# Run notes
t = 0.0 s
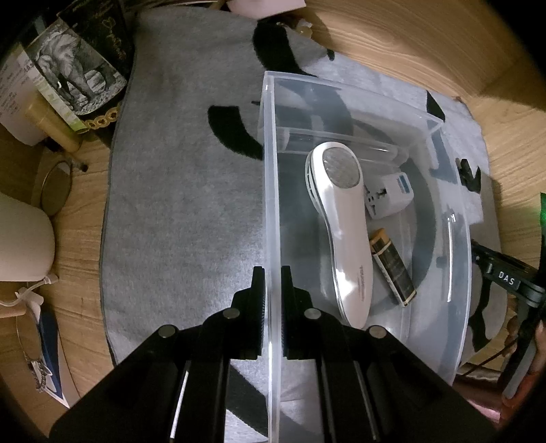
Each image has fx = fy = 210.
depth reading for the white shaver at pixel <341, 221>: 14 cm
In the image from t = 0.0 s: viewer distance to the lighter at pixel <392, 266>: 16 cm
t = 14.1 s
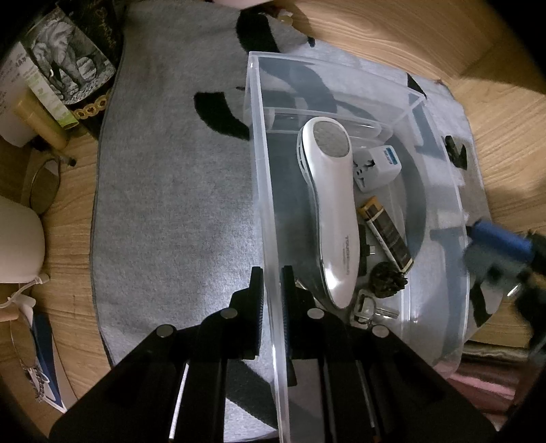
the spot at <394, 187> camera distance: 19 cm
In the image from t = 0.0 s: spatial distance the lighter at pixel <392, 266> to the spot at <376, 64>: 32 cm
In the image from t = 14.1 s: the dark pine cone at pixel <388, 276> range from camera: 16 cm
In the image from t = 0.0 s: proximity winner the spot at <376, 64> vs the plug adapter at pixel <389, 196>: the plug adapter at pixel <389, 196>
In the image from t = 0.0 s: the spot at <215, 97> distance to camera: 17 cm
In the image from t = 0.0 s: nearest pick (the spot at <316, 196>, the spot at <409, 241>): the spot at <316, 196>
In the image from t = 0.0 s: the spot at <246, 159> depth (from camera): 17 cm
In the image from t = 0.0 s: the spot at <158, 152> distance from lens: 16 cm
